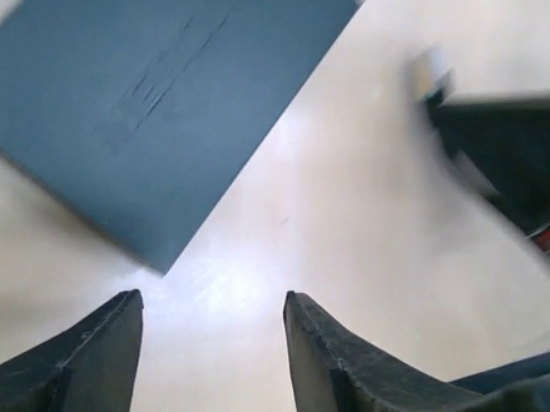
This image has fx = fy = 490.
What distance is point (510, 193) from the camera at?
I'd say 0.261 m.
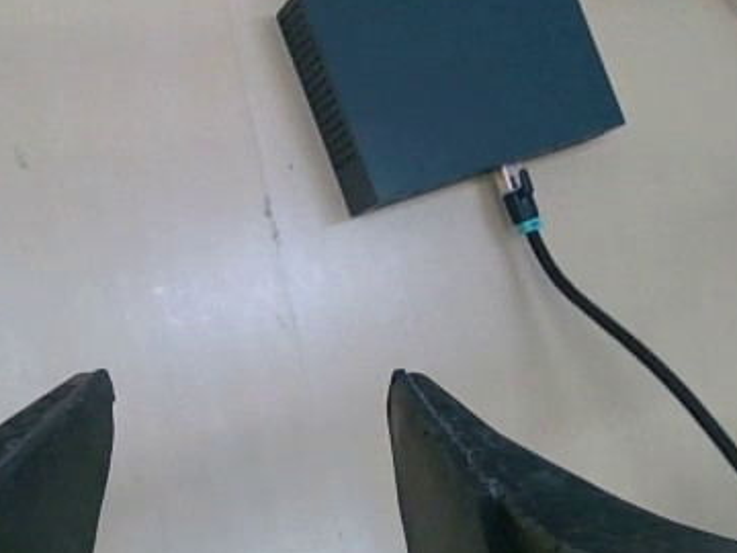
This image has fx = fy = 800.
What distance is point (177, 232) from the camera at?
I'd say 0.323 m.
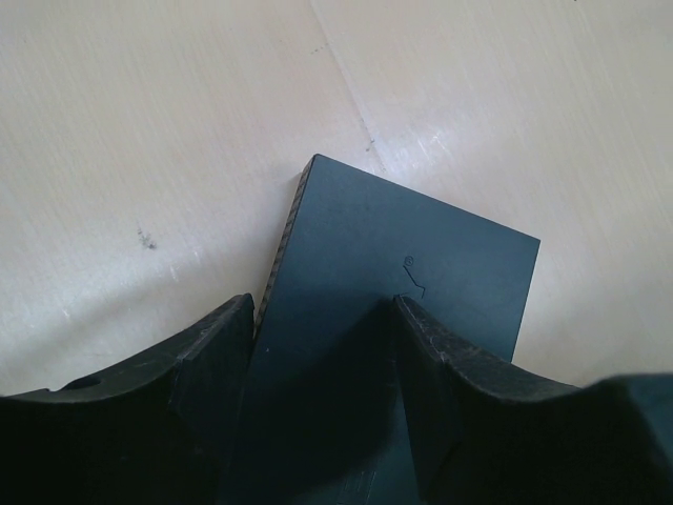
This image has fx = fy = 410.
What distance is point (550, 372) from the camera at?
I'd say 0.194 m.
